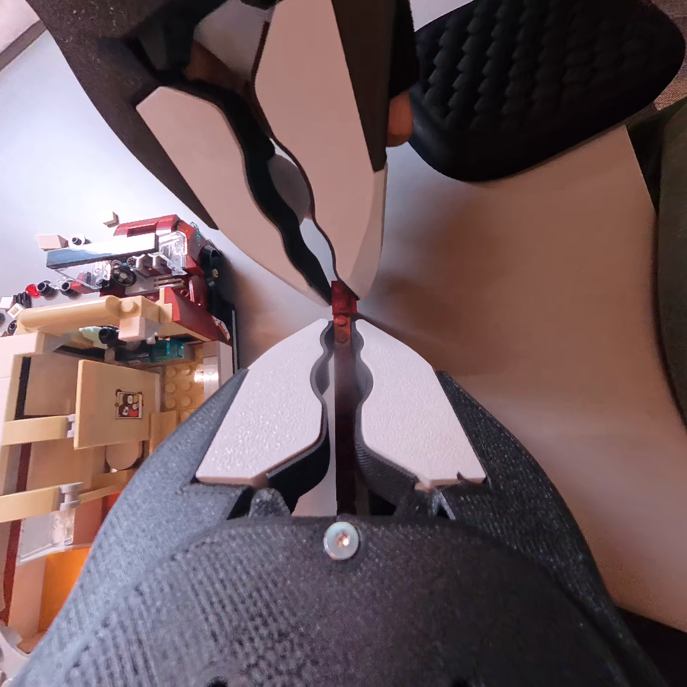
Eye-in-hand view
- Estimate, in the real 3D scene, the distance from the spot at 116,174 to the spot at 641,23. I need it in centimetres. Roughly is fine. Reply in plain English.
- The distance of the spot at 116,174 from the spot at 641,23 is about 37 cm.
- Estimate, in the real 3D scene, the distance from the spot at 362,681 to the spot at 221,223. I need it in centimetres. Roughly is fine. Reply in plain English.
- The distance of the spot at 362,681 from the spot at 221,223 is about 13 cm.
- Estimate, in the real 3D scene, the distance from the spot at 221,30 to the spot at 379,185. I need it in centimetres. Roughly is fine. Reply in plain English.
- The distance of the spot at 221,30 from the spot at 379,185 is about 6 cm.
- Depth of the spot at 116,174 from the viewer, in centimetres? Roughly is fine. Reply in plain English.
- The spot at 116,174 is at a depth of 21 cm.
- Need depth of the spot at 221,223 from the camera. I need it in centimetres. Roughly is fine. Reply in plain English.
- The spot at 221,223 lies at roughly 11 cm from the camera.
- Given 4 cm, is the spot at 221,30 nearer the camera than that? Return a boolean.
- False
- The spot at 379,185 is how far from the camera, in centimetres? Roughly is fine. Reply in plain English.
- Looking through the camera, the spot at 379,185 is about 9 cm away.
